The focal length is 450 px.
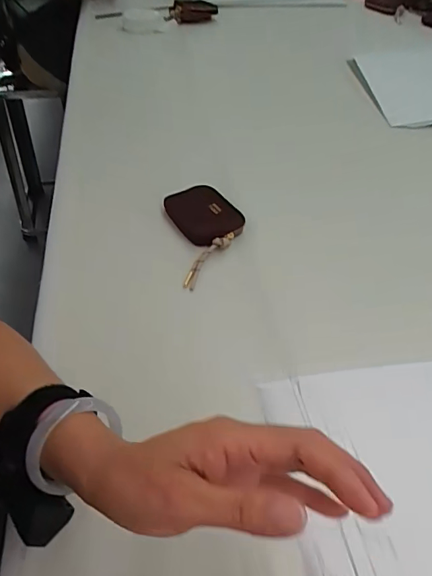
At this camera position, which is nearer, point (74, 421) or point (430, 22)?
point (74, 421)

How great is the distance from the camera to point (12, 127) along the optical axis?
1.944m

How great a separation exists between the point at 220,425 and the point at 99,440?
3.12 inches

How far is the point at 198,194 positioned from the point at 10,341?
368mm

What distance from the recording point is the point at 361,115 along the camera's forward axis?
0.969 metres

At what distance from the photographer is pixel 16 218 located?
1930 millimetres

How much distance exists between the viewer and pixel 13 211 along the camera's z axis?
6.295 feet

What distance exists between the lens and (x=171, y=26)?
1296mm

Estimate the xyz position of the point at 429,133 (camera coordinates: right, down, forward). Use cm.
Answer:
(39.1, -28.3, 82.3)

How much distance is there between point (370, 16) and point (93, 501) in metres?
1.611

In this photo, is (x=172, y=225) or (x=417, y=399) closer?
(x=417, y=399)

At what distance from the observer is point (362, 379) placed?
441mm

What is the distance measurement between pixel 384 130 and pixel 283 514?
3.087 feet

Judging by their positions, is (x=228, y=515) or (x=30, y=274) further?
(x=30, y=274)

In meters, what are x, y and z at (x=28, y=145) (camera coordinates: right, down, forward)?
(-0.857, -0.649, 2.052)

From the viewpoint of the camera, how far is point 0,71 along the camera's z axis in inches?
71.05

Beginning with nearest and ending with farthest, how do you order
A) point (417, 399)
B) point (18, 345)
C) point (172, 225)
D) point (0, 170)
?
1. point (18, 345)
2. point (417, 399)
3. point (172, 225)
4. point (0, 170)

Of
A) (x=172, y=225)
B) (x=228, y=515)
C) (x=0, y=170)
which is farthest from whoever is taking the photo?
(x=0, y=170)

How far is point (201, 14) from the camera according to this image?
123.0cm

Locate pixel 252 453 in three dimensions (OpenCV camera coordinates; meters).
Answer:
(0.019, 0.087, 0.237)

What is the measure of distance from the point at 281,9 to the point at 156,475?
1547mm

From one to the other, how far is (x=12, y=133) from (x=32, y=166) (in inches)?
6.94

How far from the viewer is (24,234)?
192.2cm
